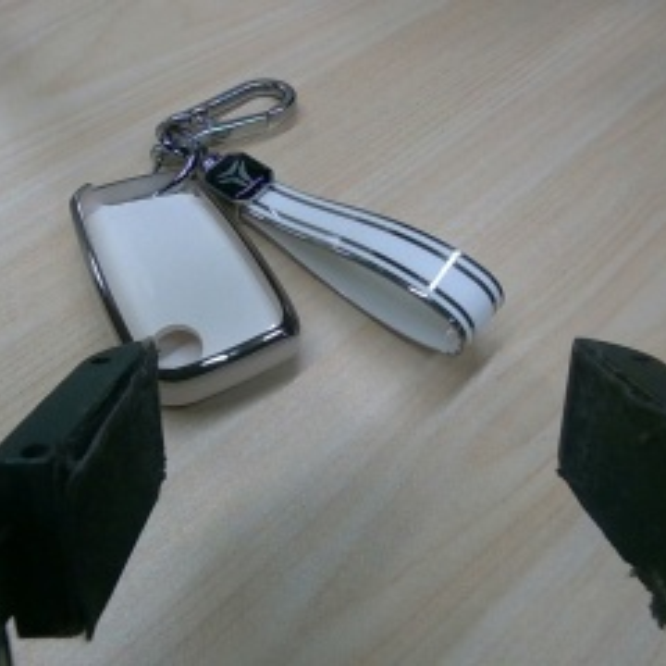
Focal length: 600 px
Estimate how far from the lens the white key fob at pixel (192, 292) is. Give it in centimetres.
14.3 cm from the camera.
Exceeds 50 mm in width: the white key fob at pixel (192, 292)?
no
